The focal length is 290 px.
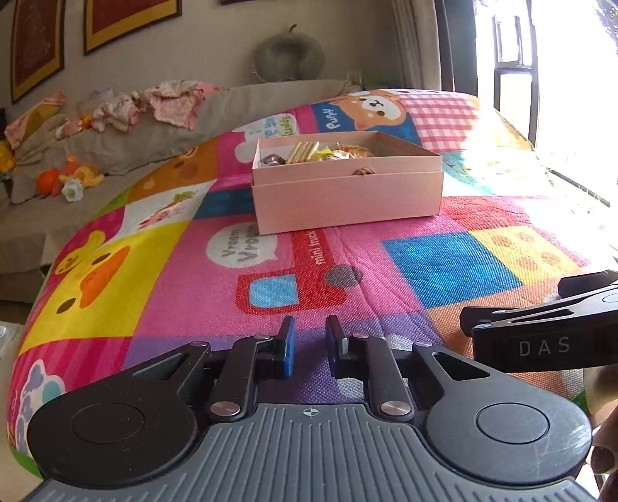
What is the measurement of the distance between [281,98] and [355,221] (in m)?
0.96

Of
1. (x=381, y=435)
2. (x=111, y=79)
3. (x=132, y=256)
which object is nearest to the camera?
(x=381, y=435)

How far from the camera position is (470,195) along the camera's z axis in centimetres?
34.5

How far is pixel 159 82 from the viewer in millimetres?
1071

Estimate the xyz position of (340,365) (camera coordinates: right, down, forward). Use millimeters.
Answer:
(10, 38, 97)

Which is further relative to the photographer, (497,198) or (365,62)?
(365,62)

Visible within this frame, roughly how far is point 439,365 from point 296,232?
215 millimetres

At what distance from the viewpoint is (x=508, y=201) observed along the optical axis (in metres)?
0.33

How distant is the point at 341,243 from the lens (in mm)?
253

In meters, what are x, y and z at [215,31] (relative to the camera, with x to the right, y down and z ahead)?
(-0.441, -1.040, 0.981)

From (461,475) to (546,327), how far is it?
8.6cm

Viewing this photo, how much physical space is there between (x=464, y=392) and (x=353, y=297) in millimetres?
131

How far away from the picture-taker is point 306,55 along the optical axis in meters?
1.01

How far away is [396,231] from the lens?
26.7 cm

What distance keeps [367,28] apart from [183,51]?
0.86m

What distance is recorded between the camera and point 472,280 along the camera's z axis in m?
0.20

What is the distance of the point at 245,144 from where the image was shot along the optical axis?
49.5cm

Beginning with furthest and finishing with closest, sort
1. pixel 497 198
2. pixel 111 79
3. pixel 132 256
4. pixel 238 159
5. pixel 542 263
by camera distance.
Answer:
1. pixel 111 79
2. pixel 238 159
3. pixel 497 198
4. pixel 132 256
5. pixel 542 263

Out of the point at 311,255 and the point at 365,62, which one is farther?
the point at 365,62

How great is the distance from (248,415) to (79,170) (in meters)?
1.41

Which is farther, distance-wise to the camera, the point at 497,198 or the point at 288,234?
the point at 497,198

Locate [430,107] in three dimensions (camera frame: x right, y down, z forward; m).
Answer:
(0.251, -0.315, 0.516)

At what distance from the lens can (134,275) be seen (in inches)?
8.90
